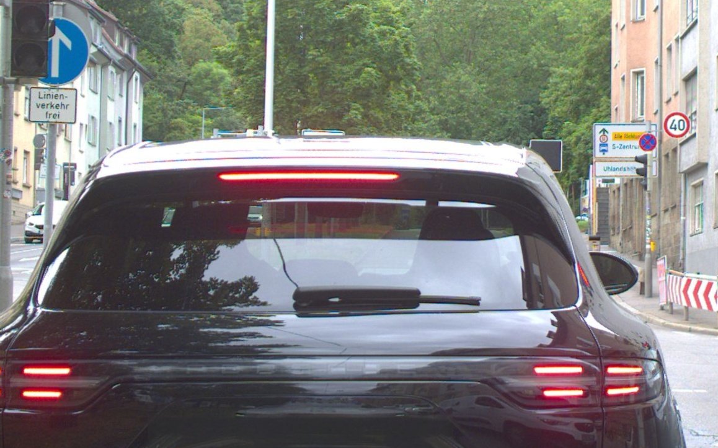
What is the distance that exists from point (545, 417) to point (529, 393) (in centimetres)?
7

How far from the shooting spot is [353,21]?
60.9m

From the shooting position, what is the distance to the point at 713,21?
51.1 meters

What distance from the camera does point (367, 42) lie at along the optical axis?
65.2m

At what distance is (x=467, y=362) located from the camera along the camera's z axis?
194 inches

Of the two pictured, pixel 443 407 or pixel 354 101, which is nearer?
pixel 443 407

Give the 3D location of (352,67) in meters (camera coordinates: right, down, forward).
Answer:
(-0.18, -4.49, 61.47)

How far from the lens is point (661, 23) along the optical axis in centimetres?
6422

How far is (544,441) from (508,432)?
0.36ft

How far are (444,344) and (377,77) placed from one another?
56.1 meters

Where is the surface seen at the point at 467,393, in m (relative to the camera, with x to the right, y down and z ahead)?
(0.25, 0.39, 4.95)

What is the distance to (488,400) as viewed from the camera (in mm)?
4887

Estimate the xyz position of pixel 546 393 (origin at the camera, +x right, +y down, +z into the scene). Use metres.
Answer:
(0.44, 0.39, 4.95)

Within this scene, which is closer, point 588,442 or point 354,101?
point 588,442

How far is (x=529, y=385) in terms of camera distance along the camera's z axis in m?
4.95

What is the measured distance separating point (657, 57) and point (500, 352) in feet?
198

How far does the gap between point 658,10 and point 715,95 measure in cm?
1521

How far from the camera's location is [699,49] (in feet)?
188

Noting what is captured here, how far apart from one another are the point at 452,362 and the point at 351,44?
59.5 meters

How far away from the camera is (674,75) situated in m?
62.4
